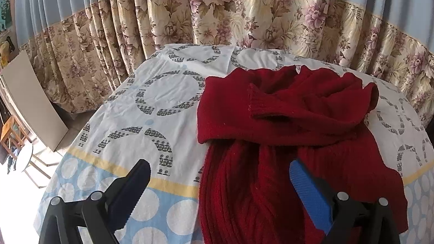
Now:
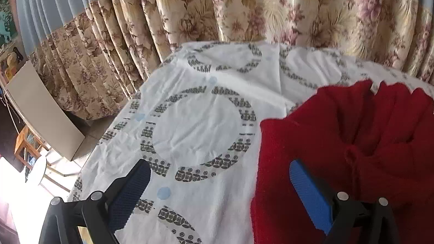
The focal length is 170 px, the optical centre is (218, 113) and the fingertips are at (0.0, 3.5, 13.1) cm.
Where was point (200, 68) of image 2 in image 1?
[176, 60]
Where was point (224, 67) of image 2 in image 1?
[192, 59]
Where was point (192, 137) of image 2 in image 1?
[168, 95]
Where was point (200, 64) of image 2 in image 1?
[177, 57]
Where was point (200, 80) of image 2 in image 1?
[176, 67]
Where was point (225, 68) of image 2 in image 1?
[193, 60]
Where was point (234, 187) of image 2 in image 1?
[191, 116]
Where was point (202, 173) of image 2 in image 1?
[173, 111]
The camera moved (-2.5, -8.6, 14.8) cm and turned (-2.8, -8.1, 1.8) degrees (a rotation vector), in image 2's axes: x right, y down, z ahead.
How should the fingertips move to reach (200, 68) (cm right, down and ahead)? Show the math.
In image 1: (176, 60)
Lens distortion: too large to triangulate
Estimated depth ≈ 32.7 cm
Right of the camera ≈ -3.6 cm
Down from the camera ≈ -8.8 cm
From the fingertips = (right, down, depth) - fingertips = (-3.6, -8.8, 32.7) - (0.0, 3.5, 13.1) = (-3.6, -12.3, 19.6) cm
If I closed now, would that point be between the fingertips? no
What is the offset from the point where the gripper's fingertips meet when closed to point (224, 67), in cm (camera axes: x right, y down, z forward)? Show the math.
In image 1: (192, 59)
Lens distortion: too large to triangulate
Estimated depth ≈ 31.2 cm
Right of the camera ≈ 1.1 cm
Down from the camera ≈ -8.6 cm
From the fingertips = (right, down, depth) - fingertips = (1.1, -8.6, 31.2) - (0.0, 3.5, 13.1) = (1.1, -12.1, 18.1) cm
If I closed now, would that point be between the fingertips? no
